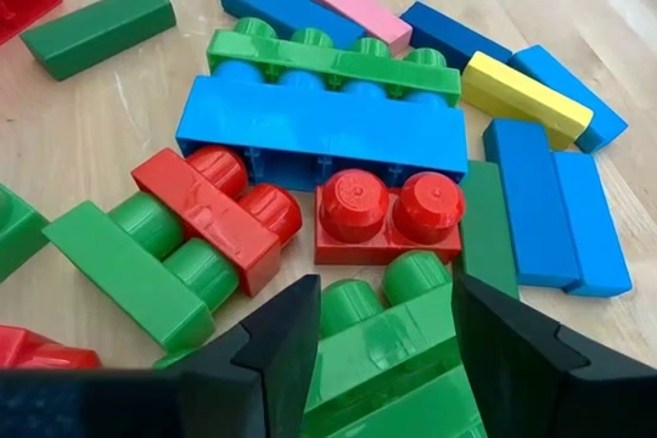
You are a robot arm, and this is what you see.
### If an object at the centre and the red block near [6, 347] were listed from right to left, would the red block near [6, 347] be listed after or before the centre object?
after

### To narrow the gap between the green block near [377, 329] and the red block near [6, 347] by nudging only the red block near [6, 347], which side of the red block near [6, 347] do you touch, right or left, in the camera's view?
left

